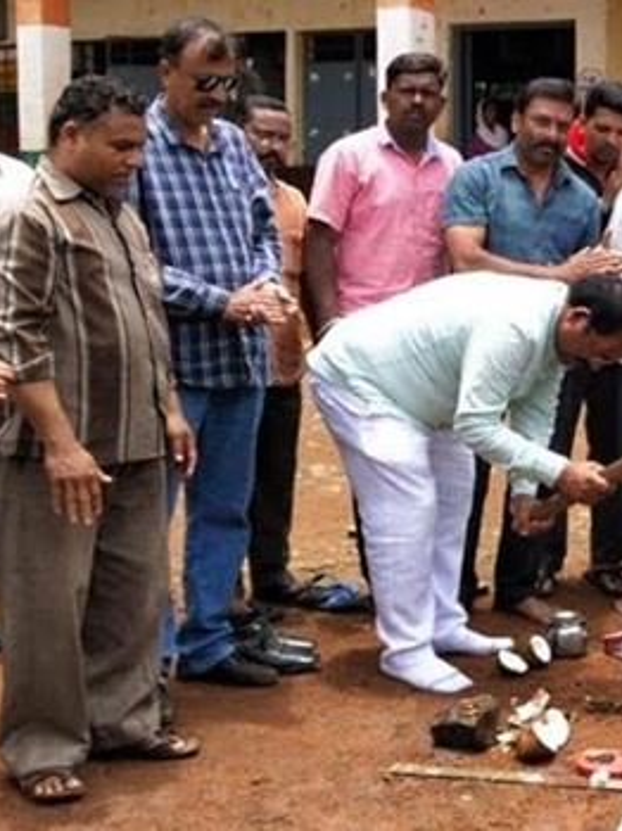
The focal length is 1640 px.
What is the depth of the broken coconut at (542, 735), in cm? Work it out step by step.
Edge pixels: (515, 738), (570, 738)
True size ~ 15.2 cm
Size in pixels = 570 - 515 = 55 px
Distance from the camera = focal length * true size / size in pixels = 1640 * 15.2 / 55 = 453.2 cm
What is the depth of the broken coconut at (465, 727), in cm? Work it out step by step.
Edge pixels: (430, 723), (500, 723)
True size ~ 19.4 cm
Size in pixels = 500 - 430 = 70 px
Distance from the camera = focal length * true size / size in pixels = 1640 * 19.4 / 70 = 454.5 cm
